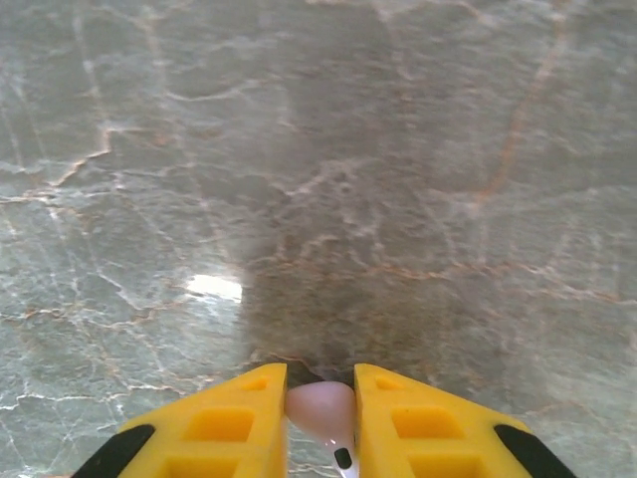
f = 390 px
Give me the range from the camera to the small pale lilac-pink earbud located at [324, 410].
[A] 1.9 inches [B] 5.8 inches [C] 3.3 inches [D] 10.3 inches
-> [C]
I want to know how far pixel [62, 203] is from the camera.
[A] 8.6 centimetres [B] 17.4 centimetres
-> [A]
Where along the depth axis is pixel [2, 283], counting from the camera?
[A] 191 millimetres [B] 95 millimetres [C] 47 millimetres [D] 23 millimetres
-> [B]
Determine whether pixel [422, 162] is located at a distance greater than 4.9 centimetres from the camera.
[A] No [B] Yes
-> [B]
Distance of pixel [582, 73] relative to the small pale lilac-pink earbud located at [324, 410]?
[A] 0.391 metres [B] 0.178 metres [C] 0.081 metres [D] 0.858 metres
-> [C]
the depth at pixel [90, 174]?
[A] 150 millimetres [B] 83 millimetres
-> [B]
